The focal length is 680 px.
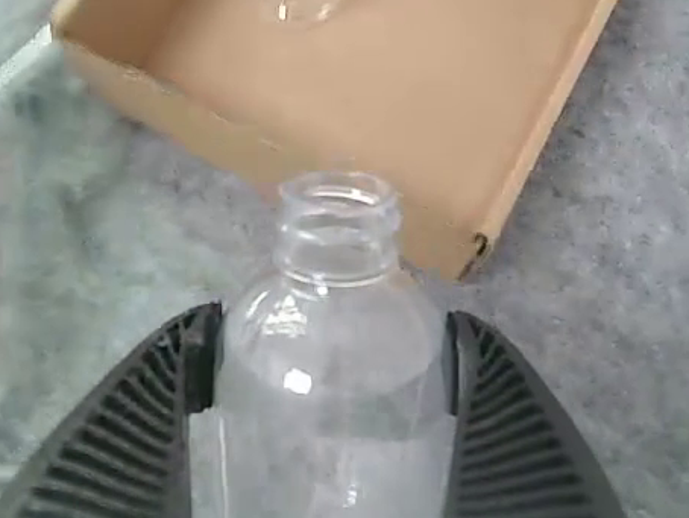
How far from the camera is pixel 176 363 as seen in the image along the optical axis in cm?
11.3

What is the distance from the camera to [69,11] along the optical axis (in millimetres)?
212

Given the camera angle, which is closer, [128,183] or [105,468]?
[105,468]

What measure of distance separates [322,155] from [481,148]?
0.061m

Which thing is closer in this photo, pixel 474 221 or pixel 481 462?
pixel 481 462

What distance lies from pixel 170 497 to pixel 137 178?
0.610 ft

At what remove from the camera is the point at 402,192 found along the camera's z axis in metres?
0.254

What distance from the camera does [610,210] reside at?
0.833ft

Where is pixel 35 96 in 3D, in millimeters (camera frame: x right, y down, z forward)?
(-120, -63, 264)

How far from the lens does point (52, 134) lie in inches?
10.22

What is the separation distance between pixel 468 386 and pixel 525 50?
0.197 metres

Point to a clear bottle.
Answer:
(333, 309)

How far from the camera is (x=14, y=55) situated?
10.57 inches

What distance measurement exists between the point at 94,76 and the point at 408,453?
173 mm

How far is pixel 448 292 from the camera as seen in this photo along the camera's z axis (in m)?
0.244

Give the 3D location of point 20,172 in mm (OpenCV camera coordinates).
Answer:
(-121, -32, 255)

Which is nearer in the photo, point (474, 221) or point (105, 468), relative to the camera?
point (105, 468)

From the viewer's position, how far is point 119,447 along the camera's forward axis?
9.4 centimetres
